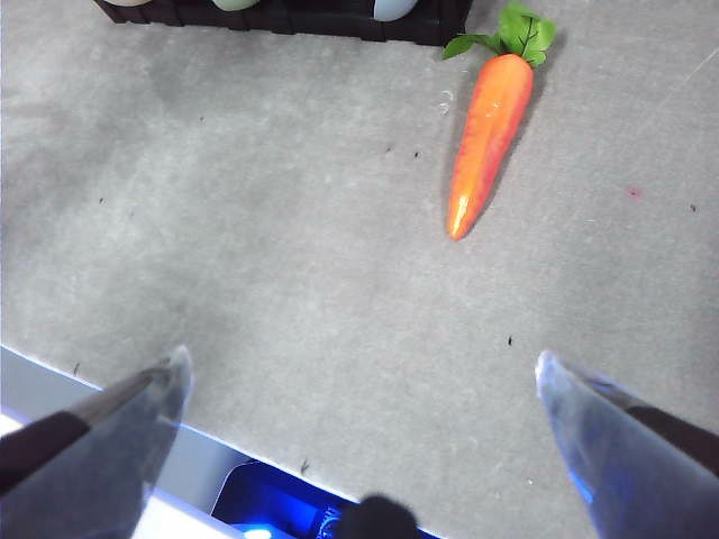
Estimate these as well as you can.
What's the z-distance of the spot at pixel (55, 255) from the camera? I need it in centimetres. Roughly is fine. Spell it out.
Forty-seven centimetres
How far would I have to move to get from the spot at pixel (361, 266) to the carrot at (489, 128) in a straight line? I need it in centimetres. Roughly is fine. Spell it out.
Fourteen centimetres
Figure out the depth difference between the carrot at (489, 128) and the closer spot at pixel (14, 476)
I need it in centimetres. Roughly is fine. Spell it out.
Twenty-nine centimetres
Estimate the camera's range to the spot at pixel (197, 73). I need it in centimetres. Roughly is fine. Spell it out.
Fifty centimetres
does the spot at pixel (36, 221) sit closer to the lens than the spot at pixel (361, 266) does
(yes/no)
No
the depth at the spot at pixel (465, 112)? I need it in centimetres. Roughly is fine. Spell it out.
Forty-one centimetres
